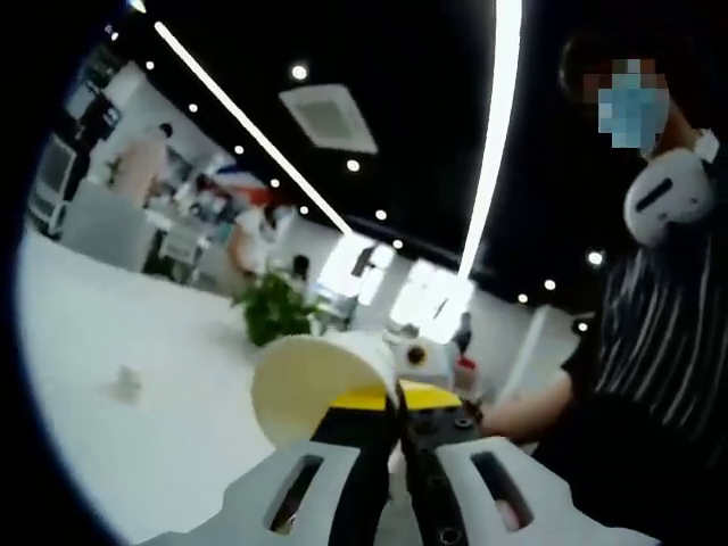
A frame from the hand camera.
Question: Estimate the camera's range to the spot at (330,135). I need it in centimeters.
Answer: 225.7

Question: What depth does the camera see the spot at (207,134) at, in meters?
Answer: 3.256

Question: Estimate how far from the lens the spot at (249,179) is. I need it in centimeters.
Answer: 486.3

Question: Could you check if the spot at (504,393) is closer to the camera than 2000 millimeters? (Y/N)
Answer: N

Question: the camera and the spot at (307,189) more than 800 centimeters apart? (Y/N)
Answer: N

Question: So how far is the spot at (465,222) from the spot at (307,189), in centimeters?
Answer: 316.7

